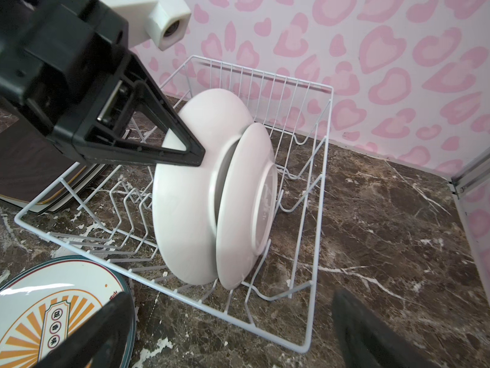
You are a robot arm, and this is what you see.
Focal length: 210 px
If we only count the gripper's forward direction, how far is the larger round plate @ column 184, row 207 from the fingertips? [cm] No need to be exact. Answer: 8 centimeters
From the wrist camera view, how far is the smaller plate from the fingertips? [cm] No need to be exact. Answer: 9 centimeters
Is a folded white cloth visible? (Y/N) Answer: N
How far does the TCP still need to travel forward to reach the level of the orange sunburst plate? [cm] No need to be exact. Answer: 10 centimeters
